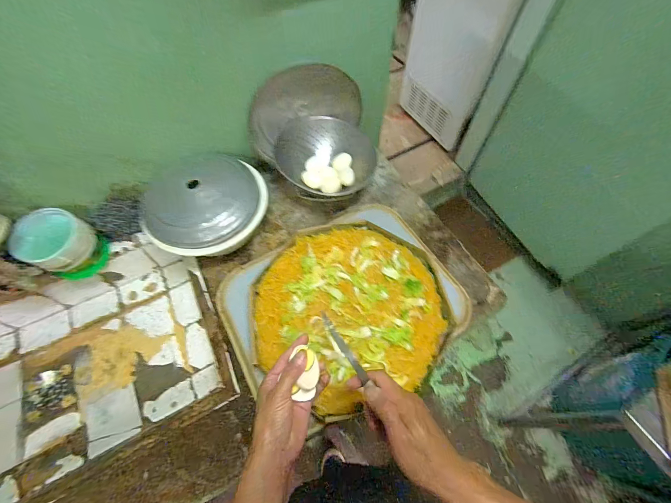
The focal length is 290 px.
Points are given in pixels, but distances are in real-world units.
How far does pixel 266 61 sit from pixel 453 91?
1.211 meters

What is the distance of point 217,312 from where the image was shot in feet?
1.942

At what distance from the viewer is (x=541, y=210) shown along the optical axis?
1260mm

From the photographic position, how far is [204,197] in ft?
1.921

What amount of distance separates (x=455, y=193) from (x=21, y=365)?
172.1 centimetres

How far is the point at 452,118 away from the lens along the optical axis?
5.031 ft

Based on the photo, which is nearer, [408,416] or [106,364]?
[408,416]

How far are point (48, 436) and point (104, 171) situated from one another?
546 millimetres

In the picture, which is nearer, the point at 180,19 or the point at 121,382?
the point at 180,19

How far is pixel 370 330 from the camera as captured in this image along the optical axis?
1.689 ft

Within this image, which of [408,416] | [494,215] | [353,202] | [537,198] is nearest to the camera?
[408,416]

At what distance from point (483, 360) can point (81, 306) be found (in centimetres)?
140.8

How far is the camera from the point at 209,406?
1.705 ft

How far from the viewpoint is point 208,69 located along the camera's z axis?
56.8cm

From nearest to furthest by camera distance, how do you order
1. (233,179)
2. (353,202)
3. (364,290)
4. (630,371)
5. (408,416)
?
(408,416) < (364,290) < (233,179) < (353,202) < (630,371)

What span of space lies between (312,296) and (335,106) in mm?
458

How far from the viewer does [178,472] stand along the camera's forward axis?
48.0cm

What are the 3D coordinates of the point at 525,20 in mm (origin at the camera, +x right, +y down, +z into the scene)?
(709, -862, 1097)

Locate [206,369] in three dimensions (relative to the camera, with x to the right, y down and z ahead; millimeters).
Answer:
(-281, 257, 641)

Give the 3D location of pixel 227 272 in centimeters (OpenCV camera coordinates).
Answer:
(-23.5, 4.6, 63.9)

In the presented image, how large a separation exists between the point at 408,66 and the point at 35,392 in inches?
76.63

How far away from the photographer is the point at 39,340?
0.666m

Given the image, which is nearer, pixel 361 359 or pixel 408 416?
pixel 408 416
